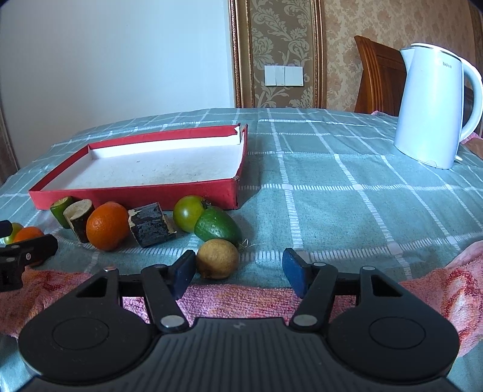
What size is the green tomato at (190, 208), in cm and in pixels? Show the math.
Actual size ≈ 3.2 cm
Edge pixels: (178, 226), (199, 196)
Size in the image = √((199 - 178)² + (226 - 196)²) = 37 px
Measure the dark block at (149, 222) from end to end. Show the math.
Actual size ≈ 3.5 cm
Edge pixels: (144, 205), (157, 244)
Size in the image = √((157 - 144)² + (244 - 205)²) = 41 px
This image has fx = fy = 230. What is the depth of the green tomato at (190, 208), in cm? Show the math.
Distance = focal length · actual size / size in the image = 230 · 3.2 / 37 = 19.9 cm
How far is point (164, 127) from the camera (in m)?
0.53
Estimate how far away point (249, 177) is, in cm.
28.3
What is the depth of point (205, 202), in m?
0.19
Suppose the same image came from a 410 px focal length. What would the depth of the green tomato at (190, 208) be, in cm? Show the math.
Distance = focal length · actual size / size in the image = 410 · 3.2 / 37 = 35.5 cm
